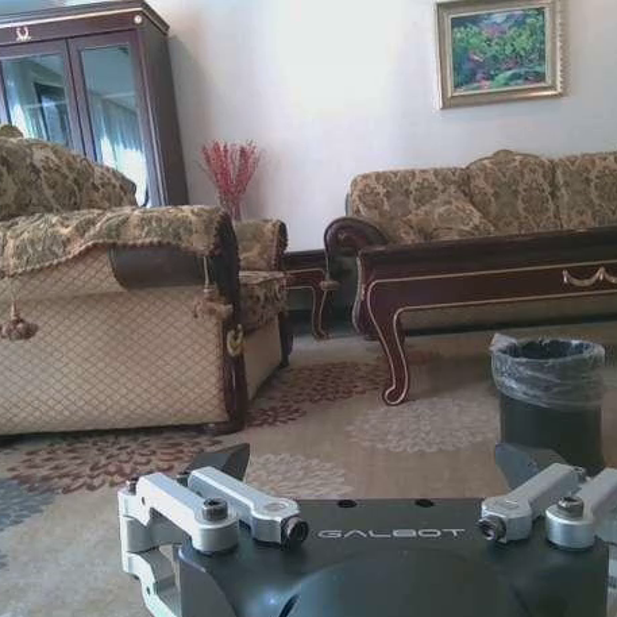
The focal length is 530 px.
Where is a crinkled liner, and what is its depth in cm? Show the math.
Pixel: (555, 374)
Edges: (493, 374), (601, 374)
Span in pixels = 601 - 493 = 108 px
Actual span ≈ 21.6 cm
Depth = focal length * actual span / span in pixels = 530 * 21.6 / 108 = 106.0 cm
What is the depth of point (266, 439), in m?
1.522
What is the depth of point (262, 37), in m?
3.508
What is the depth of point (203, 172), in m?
3.692
